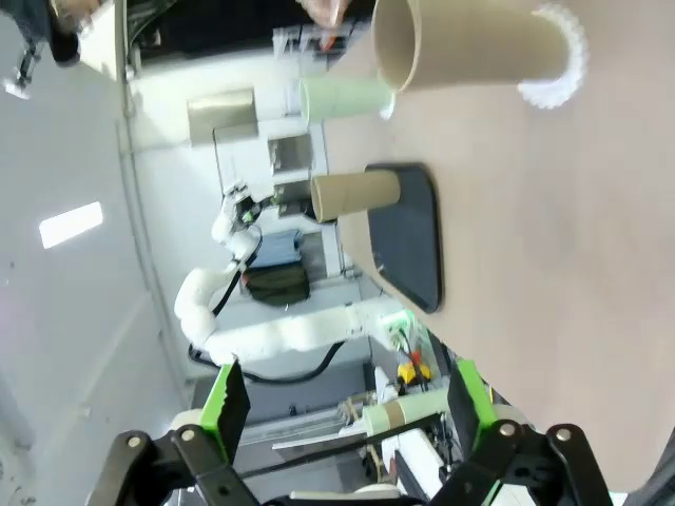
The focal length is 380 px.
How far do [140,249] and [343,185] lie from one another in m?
4.127

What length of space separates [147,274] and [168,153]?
147.0cm

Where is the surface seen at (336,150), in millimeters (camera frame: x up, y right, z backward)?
(348, -10, -1149)

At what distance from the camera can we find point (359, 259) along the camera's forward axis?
114.6cm

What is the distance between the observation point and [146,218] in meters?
4.226

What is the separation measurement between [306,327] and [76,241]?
97.99 inches

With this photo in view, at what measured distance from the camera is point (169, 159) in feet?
13.527

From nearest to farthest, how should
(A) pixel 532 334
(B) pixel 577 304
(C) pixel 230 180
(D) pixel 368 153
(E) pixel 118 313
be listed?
(B) pixel 577 304
(A) pixel 532 334
(D) pixel 368 153
(E) pixel 118 313
(C) pixel 230 180

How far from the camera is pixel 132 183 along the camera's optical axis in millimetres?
3910

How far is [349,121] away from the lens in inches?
37.19

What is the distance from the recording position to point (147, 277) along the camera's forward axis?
4.184m

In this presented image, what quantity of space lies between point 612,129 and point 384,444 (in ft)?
4.750

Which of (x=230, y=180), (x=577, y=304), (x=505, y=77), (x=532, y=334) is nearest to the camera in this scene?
(x=505, y=77)

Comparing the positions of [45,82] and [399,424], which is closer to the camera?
[399,424]

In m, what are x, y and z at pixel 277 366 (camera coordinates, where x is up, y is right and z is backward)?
(-1.402, -0.841, -4.988)

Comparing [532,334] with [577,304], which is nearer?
[577,304]

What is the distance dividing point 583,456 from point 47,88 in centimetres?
331.8

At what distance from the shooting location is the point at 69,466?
5.690ft

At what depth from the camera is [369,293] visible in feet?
14.563

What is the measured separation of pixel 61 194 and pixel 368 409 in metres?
2.782

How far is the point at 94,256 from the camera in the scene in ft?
9.372

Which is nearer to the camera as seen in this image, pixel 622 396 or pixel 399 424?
pixel 622 396

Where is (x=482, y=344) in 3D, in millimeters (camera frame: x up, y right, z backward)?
(-119, 207, -520)
